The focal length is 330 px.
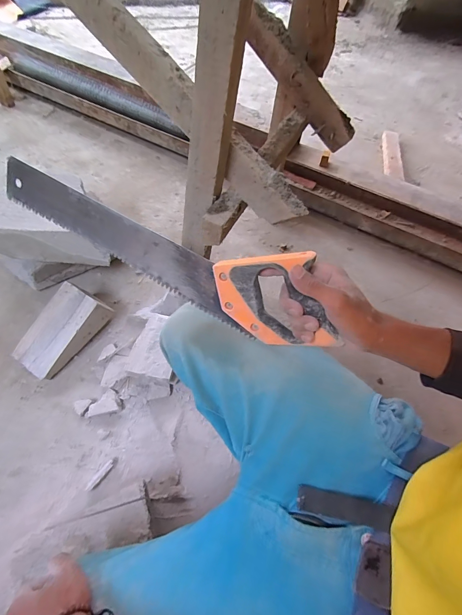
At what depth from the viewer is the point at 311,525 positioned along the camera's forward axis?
36.8 centimetres

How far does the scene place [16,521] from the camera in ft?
1.899

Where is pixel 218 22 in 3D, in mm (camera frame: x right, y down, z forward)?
(-15, -332, 374)

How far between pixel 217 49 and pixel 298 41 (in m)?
0.330

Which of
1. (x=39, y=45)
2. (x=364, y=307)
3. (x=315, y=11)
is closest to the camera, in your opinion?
(x=364, y=307)

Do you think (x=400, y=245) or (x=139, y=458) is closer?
(x=139, y=458)

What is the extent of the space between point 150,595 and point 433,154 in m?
1.602

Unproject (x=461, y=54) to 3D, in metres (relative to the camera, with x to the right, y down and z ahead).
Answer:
(1.367, -1.508, 1.961)

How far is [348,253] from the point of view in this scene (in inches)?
39.45

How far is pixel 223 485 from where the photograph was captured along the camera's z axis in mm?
635

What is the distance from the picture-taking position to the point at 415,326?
0.356 meters

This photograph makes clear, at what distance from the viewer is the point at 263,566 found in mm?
358

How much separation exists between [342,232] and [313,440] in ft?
2.601

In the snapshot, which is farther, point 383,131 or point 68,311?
point 383,131

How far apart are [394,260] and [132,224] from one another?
83.8cm

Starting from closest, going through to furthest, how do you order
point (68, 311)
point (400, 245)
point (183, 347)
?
point (183, 347)
point (68, 311)
point (400, 245)

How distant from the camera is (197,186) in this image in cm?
54.2

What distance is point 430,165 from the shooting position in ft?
4.162

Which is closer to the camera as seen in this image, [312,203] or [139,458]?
[139,458]

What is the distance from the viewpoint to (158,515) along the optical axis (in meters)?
0.599

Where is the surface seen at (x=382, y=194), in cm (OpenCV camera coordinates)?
(46.4, -35.0, 102.0)

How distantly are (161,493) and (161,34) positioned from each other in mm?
2248

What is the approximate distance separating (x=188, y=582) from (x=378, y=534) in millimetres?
210
